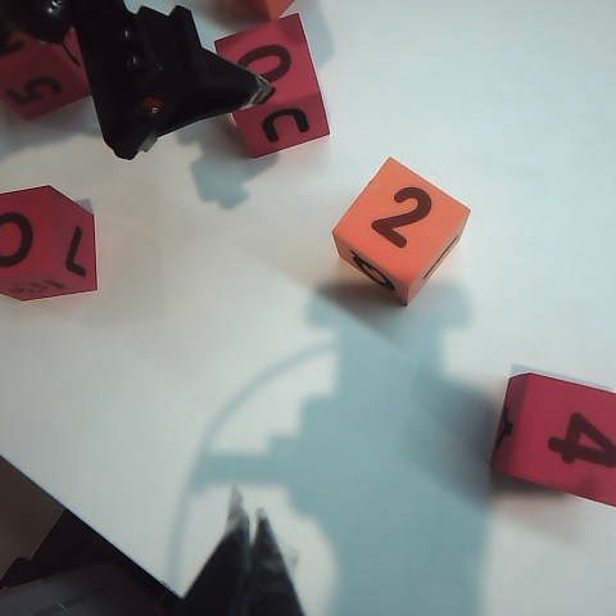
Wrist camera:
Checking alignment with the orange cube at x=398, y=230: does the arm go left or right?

right

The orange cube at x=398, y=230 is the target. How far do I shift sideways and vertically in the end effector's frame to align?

right by 2.1 inches, then down by 1.6 inches

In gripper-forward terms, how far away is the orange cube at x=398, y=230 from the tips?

8.4 inches

